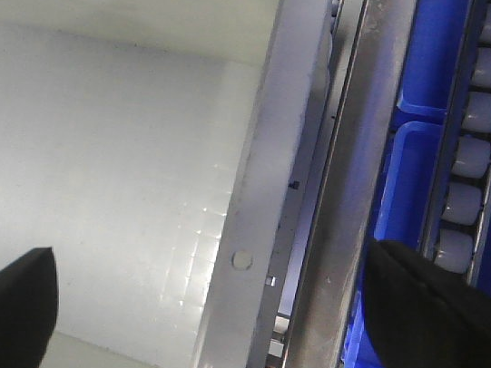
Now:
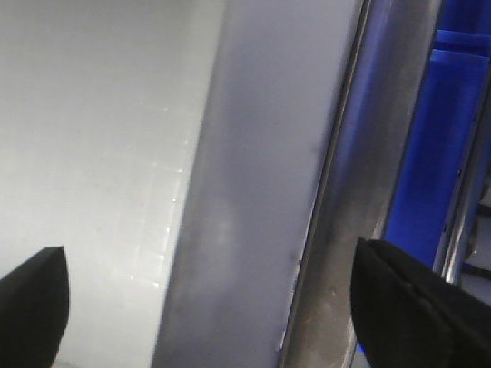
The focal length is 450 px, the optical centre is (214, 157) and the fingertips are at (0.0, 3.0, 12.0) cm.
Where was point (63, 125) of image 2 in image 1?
[121, 156]
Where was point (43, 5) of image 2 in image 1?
[113, 66]
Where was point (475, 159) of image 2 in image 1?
[436, 185]
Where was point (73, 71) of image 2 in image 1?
[133, 116]
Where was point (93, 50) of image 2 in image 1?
[150, 100]
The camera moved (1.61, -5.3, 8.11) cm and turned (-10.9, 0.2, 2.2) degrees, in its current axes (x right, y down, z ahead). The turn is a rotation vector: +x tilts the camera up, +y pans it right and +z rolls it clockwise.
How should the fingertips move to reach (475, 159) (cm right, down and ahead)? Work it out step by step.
In image 1: (436, 185)
Lens distortion: small
Corrected for the turn = (436, 185) rotated by (10.9, -0.2, -2.2) degrees = (435, 90)
Disparity in y = 90 - 159 = -69 px
Pixels from centre = 90 - 157 = -67 px
Depth = (focal length * move down - pixels from centre * move ahead) / disparity = (450 * (-5.3) - (-67) * 8.11) / (-69) = (-2385 - (-543.37)) / (-69) = -1841.63 / (-69) = 26.7 cm
Right of the camera ~ 15.3 cm
Down from the camera ~ 0.1 cm
From the fingertips = (right, down, depth) - fingertips = (15.3, 0.1, 26.7) - (0.0, 3.0, 12.0) = (15.3, -2.9, 14.7) cm
Between the fingers? no
